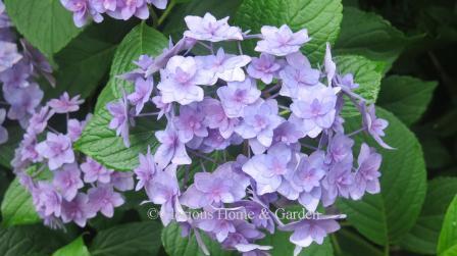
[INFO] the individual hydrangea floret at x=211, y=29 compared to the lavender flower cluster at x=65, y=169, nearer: The individual hydrangea floret
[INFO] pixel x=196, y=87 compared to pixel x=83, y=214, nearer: Pixel x=196, y=87
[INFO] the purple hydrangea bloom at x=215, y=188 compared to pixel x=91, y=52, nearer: The purple hydrangea bloom at x=215, y=188
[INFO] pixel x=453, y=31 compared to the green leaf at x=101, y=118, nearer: The green leaf at x=101, y=118
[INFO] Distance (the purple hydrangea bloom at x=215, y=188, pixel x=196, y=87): 6.6 centimetres
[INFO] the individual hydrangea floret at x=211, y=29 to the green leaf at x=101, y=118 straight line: 11.3 centimetres
